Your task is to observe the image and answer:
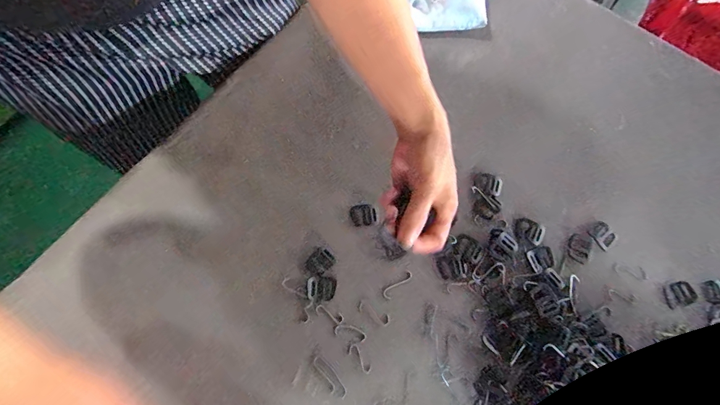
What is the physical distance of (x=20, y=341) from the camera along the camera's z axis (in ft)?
0.696

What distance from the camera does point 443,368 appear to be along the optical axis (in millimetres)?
386

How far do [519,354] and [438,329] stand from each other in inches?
3.28

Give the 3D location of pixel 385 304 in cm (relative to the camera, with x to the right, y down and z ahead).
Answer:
(2.8, 11.1, 40.6)

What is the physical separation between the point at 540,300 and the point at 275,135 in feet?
1.187

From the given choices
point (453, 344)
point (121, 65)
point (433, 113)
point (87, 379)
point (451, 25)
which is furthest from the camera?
point (451, 25)

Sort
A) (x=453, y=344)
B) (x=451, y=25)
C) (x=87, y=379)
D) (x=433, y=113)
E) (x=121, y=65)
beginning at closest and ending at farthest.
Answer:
(x=87, y=379)
(x=433, y=113)
(x=453, y=344)
(x=121, y=65)
(x=451, y=25)

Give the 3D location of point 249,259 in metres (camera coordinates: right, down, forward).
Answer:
(-0.124, 0.064, 0.419)

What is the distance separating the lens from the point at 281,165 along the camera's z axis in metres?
0.461

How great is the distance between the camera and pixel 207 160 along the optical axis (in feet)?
1.479

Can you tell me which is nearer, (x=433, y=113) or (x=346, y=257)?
(x=433, y=113)

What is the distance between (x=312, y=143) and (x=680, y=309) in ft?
1.498

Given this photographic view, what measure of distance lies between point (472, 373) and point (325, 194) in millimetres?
253

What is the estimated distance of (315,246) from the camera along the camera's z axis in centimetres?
42.6

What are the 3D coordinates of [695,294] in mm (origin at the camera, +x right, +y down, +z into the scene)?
(372, 102, 413)

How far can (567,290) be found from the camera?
0.411 metres

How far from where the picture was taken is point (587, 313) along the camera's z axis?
0.403 m

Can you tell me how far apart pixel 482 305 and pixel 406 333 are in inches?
3.49

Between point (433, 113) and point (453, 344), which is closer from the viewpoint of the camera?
point (433, 113)

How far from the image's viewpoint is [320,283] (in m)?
0.407

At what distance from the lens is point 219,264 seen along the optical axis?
41.8cm

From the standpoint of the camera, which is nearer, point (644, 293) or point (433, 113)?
point (433, 113)

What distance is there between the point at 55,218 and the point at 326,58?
34.9 centimetres
